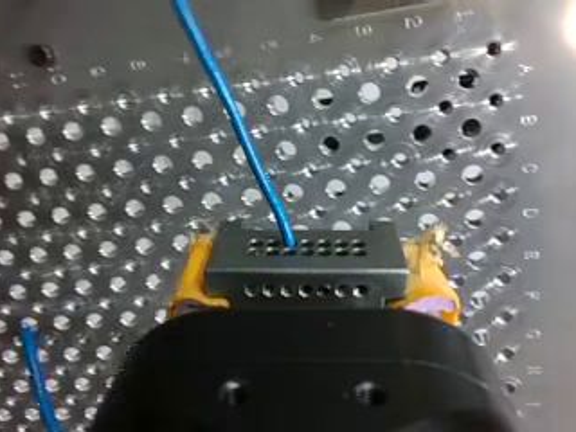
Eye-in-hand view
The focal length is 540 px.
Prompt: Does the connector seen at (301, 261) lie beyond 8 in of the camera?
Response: no

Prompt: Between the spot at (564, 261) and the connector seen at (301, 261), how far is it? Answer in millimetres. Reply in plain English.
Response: In the real scene, the connector seen at (301, 261) and the spot at (564, 261) are separated by 199 mm, point to point.

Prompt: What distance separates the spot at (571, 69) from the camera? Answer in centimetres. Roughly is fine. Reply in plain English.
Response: The spot at (571, 69) is at a depth of 23 cm.

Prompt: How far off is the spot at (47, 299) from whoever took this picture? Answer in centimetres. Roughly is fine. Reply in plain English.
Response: The distance between the lens and the spot at (47, 299) is 30 cm.

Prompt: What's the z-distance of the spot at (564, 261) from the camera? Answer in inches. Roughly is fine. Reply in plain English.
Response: The spot at (564, 261) sits 10 in from the camera.

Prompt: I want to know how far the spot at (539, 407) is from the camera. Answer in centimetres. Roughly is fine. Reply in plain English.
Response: Looking through the camera, the spot at (539, 407) is about 29 cm away.

